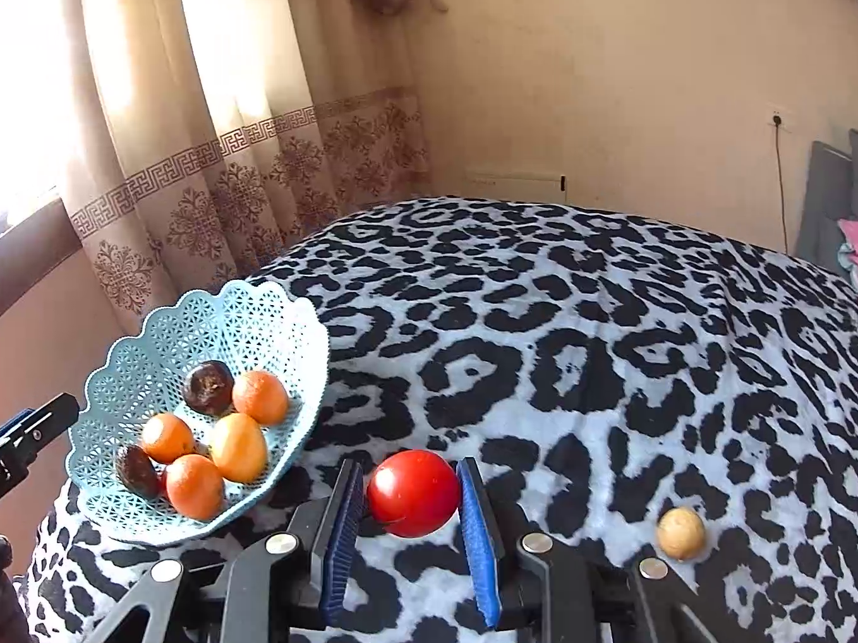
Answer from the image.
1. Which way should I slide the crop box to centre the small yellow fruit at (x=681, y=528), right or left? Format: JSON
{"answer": "right"}
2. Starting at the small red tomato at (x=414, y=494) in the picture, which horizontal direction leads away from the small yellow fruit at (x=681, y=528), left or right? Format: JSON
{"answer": "left"}
